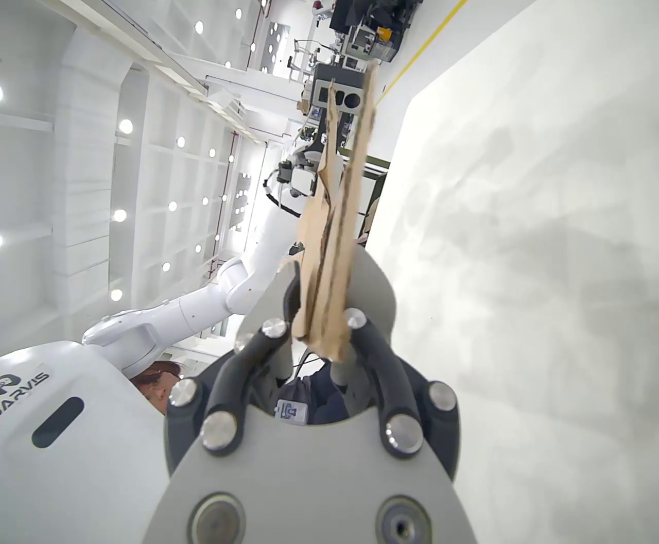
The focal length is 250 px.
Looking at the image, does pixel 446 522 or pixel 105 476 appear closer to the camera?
pixel 446 522

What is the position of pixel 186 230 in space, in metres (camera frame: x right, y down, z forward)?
(-3.503, -0.823, 6.210)

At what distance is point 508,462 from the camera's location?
186 mm

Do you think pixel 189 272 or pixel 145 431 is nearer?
pixel 145 431

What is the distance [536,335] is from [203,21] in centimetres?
694.1

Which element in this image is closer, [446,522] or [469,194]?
[446,522]

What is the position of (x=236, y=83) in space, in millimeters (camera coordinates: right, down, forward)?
(-1752, -3662, 4818)

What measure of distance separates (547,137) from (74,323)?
6079 mm

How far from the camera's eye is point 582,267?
6.59 inches

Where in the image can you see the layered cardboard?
(334,232)

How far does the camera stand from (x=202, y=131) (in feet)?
18.96

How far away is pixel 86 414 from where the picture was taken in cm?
28.8

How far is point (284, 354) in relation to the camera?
84 mm

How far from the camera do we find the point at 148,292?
5.53 m

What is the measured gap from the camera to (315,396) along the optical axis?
2.788 feet

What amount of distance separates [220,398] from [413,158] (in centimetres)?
58.5

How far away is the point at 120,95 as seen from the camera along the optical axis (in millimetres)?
3777

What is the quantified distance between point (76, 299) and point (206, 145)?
4.37m
